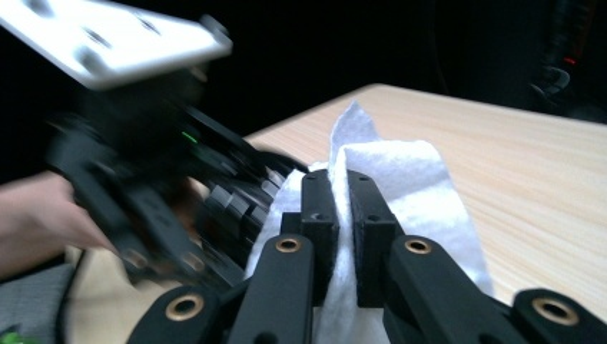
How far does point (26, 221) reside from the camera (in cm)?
19.3

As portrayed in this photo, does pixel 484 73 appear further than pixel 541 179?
Yes

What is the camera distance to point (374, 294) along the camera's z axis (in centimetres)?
7.6

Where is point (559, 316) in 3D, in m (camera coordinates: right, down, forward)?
(0.043, 0.024, 0.052)

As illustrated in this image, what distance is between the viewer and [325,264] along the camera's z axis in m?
0.075

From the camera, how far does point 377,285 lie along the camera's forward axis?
0.247 feet

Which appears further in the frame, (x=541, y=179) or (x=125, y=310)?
(x=541, y=179)

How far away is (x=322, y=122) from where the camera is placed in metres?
0.551

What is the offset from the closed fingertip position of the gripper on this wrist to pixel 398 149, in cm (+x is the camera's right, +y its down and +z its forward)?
(3.3, -1.6, 2.5)

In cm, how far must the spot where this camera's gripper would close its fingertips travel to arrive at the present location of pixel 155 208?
8.0

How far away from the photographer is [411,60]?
1332mm

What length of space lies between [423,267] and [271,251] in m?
0.031

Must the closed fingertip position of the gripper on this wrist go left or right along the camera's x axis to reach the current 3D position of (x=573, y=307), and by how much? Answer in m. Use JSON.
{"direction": "right", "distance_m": 0.037}

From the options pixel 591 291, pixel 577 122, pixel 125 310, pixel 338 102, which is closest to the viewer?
pixel 591 291

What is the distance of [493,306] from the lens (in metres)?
0.051

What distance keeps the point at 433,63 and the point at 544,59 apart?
0.503 meters

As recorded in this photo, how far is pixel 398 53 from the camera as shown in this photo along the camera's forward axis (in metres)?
1.275

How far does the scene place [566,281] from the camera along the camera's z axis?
0.740 feet

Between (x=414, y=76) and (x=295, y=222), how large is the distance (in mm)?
1448

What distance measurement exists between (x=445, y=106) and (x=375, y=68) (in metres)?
0.757

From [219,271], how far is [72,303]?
25.2cm

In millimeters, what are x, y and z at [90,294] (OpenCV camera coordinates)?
(-201, 116, 293)

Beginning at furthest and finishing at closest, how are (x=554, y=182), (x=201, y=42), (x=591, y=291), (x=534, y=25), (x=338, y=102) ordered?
(x=534, y=25) → (x=338, y=102) → (x=554, y=182) → (x=591, y=291) → (x=201, y=42)

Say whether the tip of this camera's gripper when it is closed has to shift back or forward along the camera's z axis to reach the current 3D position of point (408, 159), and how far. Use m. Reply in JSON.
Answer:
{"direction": "forward", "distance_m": 0.024}

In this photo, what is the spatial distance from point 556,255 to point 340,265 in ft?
0.847

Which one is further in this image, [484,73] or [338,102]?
[484,73]

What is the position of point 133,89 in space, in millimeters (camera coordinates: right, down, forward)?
(-63, -31, 116)
